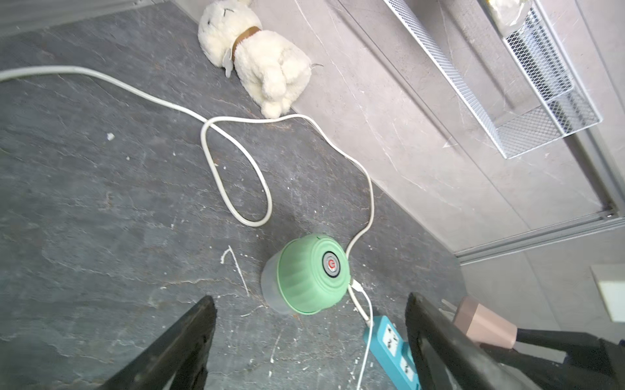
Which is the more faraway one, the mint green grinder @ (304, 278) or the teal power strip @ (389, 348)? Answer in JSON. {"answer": "teal power strip"}
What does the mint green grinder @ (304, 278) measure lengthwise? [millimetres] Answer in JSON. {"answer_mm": 123}
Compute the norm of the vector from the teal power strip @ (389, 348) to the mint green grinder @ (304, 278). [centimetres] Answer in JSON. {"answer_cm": 24.8}
